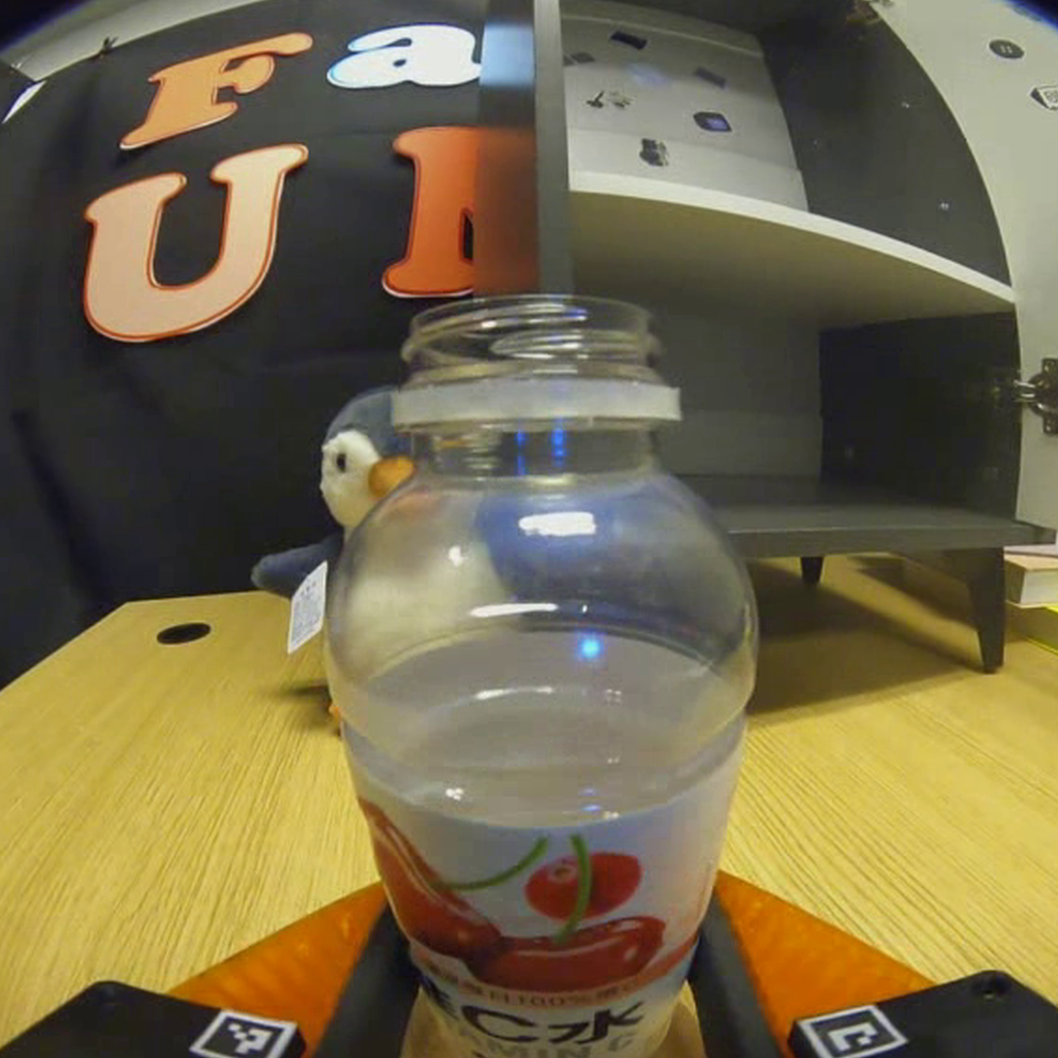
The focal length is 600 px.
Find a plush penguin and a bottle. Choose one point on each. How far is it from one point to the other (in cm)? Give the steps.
Plush penguin: pixel (369, 464), depth ≈ 29.0 cm
Bottle: pixel (535, 604), depth ≈ 7.4 cm
Difference across the image ≈ 12.3 cm
Depth difference = 29.0 − 7.4 = 21.6 cm
Straight-line distance = √(difference across the image² + depth difference²) = √(12.3² + 21.6²) = 24.9 cm
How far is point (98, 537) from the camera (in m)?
0.615
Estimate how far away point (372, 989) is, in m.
0.088
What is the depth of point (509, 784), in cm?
7.2
